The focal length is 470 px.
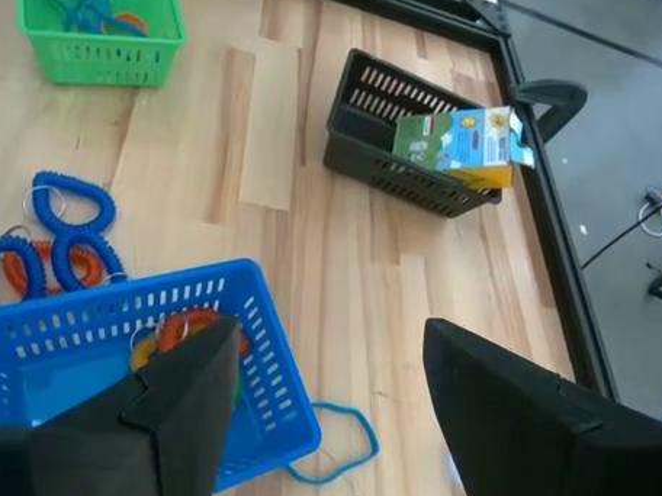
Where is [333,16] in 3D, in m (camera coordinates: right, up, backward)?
(0.002, 0.261, -0.534)

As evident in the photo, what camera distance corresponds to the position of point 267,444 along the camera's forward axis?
0.273m

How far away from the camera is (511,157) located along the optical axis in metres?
0.381

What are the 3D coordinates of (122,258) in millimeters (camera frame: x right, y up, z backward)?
(-140, -7, -306)

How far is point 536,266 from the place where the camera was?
45.3cm

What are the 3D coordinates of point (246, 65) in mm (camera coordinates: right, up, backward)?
(-81, 172, -442)

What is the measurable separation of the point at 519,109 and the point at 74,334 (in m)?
0.500

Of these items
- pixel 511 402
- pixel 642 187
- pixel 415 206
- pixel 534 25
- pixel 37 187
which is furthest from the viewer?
pixel 534 25

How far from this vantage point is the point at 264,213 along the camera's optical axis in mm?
367

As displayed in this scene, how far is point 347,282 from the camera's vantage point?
0.366m

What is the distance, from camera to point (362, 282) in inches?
14.59

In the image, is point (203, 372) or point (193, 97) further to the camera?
point (193, 97)

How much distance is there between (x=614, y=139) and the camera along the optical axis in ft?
7.692

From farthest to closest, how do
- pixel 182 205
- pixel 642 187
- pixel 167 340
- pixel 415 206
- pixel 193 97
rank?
pixel 642 187, pixel 415 206, pixel 193 97, pixel 182 205, pixel 167 340

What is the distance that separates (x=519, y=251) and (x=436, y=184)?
0.396 ft

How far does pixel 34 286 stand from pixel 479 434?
26.9cm

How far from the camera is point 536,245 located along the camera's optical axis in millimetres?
467

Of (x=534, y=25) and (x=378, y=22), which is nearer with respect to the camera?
(x=378, y=22)

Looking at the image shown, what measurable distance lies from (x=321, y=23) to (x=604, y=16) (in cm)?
325.2

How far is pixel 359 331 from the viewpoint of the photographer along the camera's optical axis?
0.348m

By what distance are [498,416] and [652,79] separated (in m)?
3.450

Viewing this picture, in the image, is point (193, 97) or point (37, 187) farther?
point (193, 97)

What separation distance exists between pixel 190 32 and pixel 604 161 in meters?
2.254
